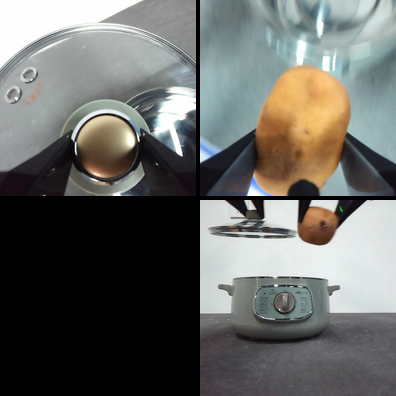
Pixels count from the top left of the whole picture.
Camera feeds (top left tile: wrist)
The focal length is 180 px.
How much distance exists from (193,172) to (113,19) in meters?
0.59

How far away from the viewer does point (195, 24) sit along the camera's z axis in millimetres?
531

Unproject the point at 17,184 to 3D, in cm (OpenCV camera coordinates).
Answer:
(-2.6, 2.8, 6.1)

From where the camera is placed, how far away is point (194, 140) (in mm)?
166

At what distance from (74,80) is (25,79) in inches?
1.94

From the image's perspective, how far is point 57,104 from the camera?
182mm

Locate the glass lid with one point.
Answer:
[75, 81]

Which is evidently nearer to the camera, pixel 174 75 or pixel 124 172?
pixel 124 172

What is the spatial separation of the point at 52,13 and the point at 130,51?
41.6 cm

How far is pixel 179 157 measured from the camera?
8.8cm

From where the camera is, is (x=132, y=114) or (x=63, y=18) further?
(x=63, y=18)

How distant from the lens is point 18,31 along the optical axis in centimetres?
51.5

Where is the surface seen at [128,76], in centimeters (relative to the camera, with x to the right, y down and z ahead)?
(3.0, -2.1, 18.3)

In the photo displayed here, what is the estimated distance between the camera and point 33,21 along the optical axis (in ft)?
1.69

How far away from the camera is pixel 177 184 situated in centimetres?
7.1

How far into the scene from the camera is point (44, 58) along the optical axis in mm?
195

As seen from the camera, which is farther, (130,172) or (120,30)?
(120,30)

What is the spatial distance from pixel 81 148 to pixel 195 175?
0.208ft
